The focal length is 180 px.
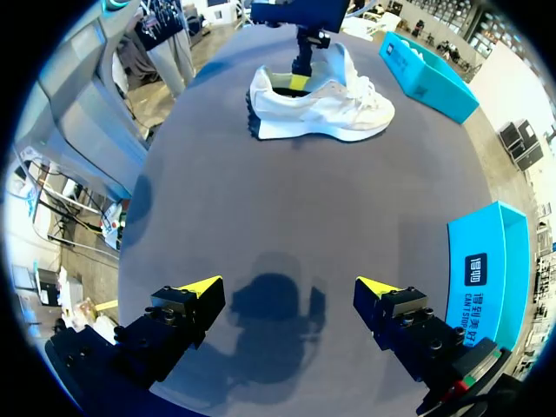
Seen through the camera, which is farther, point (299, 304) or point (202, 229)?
point (202, 229)

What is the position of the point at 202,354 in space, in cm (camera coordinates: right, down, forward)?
(-13.4, 21.6, 19.5)

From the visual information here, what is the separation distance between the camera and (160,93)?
142.0 centimetres

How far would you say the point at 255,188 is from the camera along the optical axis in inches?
10.86

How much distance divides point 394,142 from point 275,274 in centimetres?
34.8

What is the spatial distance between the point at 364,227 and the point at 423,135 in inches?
12.76

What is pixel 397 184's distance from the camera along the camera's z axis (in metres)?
0.294

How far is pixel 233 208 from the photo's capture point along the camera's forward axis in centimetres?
26.5

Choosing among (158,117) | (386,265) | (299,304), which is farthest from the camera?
(158,117)

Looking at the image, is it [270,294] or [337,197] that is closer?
[270,294]

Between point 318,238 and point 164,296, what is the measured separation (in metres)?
0.218

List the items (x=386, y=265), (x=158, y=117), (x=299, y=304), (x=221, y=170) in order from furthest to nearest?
(x=158, y=117), (x=221, y=170), (x=386, y=265), (x=299, y=304)

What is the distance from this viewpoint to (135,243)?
23.5 cm

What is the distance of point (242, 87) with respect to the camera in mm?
352

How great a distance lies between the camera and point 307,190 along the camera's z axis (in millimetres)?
279

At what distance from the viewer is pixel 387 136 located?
0.328 metres

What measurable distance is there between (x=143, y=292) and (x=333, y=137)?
17.24 inches

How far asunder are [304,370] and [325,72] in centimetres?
47.9

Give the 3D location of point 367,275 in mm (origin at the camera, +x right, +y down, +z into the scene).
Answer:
(117, 93, 246)

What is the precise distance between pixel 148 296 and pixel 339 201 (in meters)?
0.356

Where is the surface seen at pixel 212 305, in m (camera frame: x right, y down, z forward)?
(-0.045, 0.053, 0.089)

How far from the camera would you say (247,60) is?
399 mm

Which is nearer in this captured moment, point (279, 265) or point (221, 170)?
point (279, 265)
